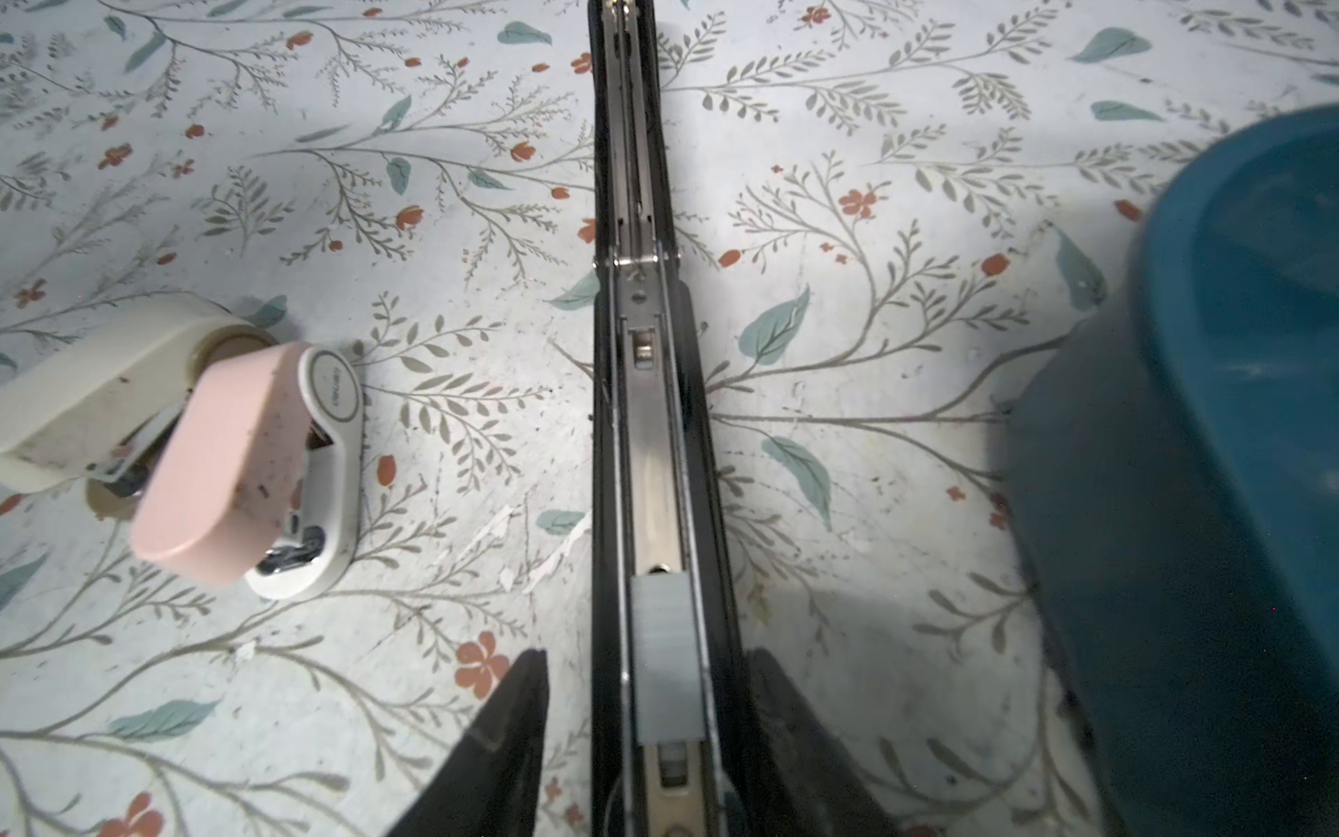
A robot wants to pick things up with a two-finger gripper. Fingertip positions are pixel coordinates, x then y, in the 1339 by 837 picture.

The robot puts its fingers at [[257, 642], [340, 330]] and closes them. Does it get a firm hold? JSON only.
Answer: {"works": true}

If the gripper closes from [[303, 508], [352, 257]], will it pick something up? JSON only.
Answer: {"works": false, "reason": "finger_hits_object"}

